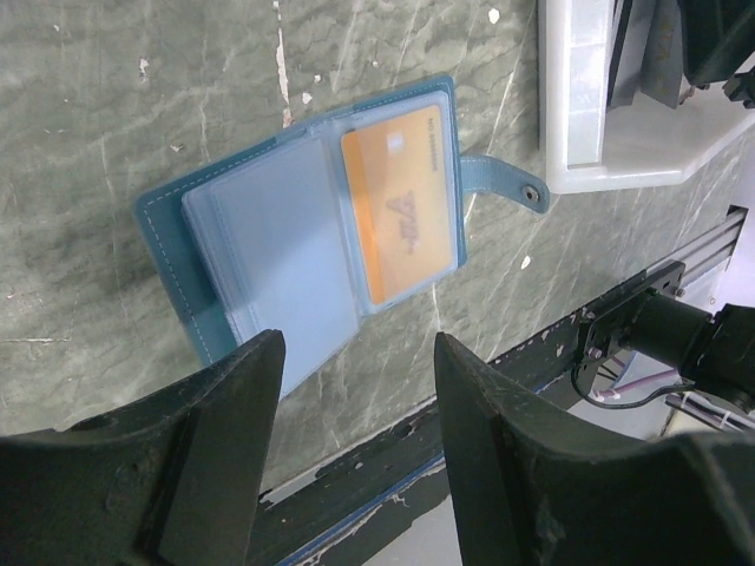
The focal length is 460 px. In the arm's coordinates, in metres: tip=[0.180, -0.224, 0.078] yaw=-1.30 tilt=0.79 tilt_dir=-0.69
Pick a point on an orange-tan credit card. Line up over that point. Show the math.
Orange-tan credit card: at (394, 156)
Going straight down, the gripper lands at: (293, 285)
Error right in the image ≈ 0.058 m
Error up in the image ≈ 0.044 m
Image right, in the arm's axes = (cos(yaw), sin(yaw)) = (cos(-1.30), sin(-1.30)) = (0.267, -0.964)
Image up, in the arm's axes = (-sin(yaw), cos(yaw)) = (0.964, 0.267)
Move = error right * image right + error up * image up = 0.058 * (0.267, -0.964) + 0.044 * (0.964, 0.267) = (0.058, -0.044) m
New position = tip + move = (0.180, -0.224) + (0.058, -0.044) = (0.238, -0.268) m
Distance to move = sqrt(0.058^2 + (-0.044)^2) = 0.073 m
Lined up before the move (within 0.02 m)? 0.073 >= 0.02, so no
